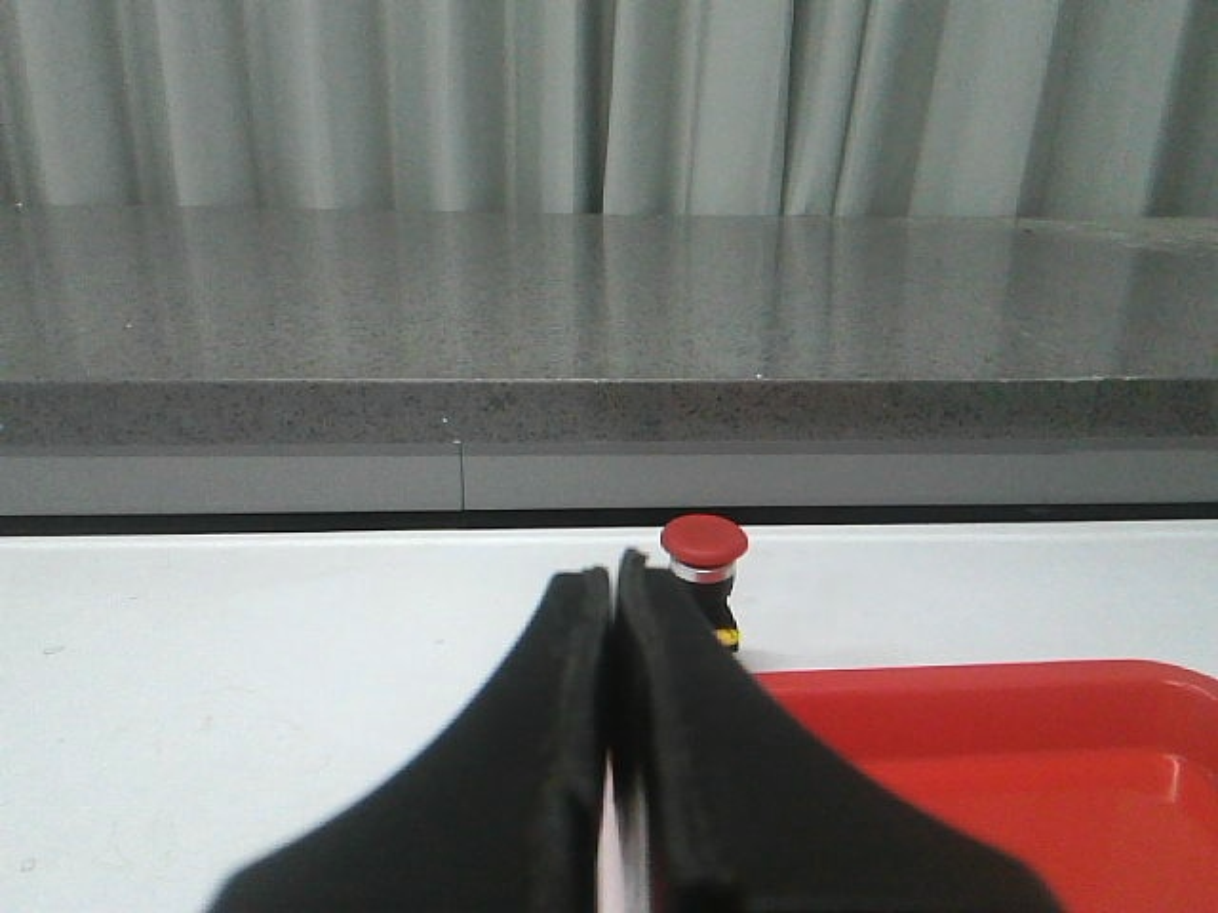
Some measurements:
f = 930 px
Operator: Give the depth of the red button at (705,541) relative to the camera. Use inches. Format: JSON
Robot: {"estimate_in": 16.1}
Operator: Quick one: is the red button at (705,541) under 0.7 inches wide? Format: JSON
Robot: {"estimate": false}
